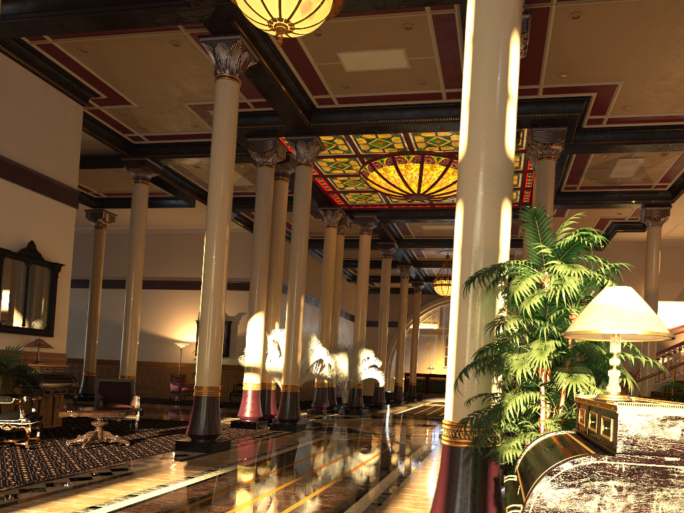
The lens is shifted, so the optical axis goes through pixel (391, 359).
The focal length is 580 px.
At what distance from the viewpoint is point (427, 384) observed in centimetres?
3003

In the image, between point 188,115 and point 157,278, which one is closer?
point 188,115

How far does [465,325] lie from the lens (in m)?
3.50

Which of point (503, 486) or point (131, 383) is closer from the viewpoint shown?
point (503, 486)

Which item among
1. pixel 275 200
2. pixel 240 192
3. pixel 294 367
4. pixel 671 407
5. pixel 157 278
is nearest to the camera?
pixel 671 407

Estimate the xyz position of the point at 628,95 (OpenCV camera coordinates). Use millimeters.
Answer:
(4100, -4572, 10027)

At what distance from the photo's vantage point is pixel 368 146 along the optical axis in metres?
12.7

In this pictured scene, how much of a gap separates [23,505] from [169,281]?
58.8 ft

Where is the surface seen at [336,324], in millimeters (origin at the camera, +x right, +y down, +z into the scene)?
(-1548, -1064, 17320)

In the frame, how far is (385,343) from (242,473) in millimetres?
14175

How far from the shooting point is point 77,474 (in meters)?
6.10

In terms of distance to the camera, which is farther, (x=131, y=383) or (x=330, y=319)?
(x=330, y=319)

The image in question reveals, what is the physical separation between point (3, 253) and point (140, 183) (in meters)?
4.92

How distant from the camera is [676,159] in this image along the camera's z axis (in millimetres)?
12661

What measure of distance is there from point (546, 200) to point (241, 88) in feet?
19.4

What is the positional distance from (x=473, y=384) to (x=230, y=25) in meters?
7.10

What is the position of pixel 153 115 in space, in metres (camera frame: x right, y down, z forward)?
(-4.78, -4.92, 11.69)

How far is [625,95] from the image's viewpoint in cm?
1005

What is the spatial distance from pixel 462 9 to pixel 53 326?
8260mm

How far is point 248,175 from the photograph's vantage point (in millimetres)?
15024

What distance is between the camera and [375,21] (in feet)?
27.1

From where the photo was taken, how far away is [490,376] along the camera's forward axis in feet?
11.4

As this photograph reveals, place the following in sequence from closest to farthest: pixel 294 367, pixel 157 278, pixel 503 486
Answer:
1. pixel 503 486
2. pixel 294 367
3. pixel 157 278
